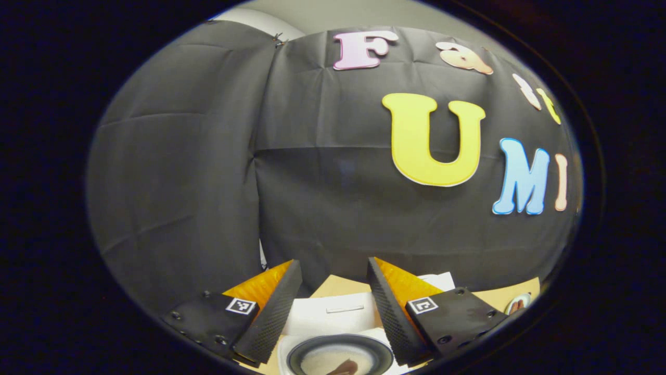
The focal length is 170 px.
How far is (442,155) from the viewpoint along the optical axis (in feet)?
1.434

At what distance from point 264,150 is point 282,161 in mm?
124

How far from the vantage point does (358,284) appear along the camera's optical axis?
57.5cm

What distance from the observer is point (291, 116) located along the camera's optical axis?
0.631 m

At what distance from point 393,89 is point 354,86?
0.149m

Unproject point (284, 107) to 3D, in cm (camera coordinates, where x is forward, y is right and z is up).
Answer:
(64.5, -22.1, 43.2)

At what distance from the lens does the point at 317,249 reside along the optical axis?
0.658 metres

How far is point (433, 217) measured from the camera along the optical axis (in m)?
0.479

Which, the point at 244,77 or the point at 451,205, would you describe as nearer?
the point at 451,205

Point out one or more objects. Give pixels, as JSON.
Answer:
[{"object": "plate", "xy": [518, 302]}, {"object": "rice cooker", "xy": [333, 317]}]

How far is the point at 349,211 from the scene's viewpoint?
22.74 inches

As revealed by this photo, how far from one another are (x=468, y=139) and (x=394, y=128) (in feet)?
0.843

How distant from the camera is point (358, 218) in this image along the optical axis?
57.1 cm

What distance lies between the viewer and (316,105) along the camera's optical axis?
0.585 m

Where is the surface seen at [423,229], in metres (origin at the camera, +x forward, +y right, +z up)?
(0.498, 0.308, -0.149)

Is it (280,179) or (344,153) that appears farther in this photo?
(280,179)

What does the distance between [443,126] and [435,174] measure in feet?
0.612
